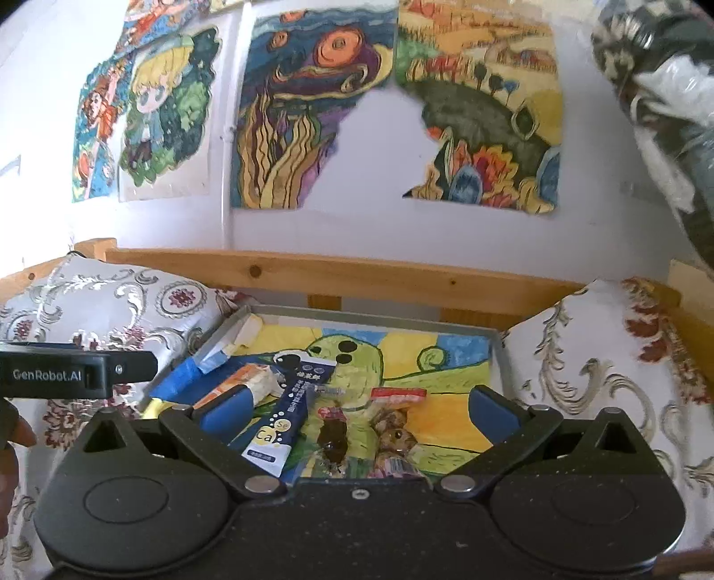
Of the dark brown snack @ (333, 435) and the metal tray @ (502, 361), which one is farther from the camera?
=> the metal tray
how far is it the spot at pixel (478, 207) to the dark blue sachet @ (290, 412)
=> 38.2 centimeters
At what distance from the camera does the spot at pixel (197, 234) appear?
=> 55.6 centimeters
How far does the dark blue sachet @ (290, 412) lie from the point of view of this shot?
=> 32.1 centimeters
Camera distance of the spot at pixel (440, 126)?
=> 43.3 centimeters
In the actual world, the dark brown snack @ (333, 435) is how far from the metal tray @ (502, 361)?
=> 20.4 centimeters
How far apart are the spot at pixel (410, 85) and the spot at pixel (372, 462) in real space, point to point?
=> 49.4 centimeters
is the camera less than 20 centimeters away from the spot at pixel (478, 207)
=> no
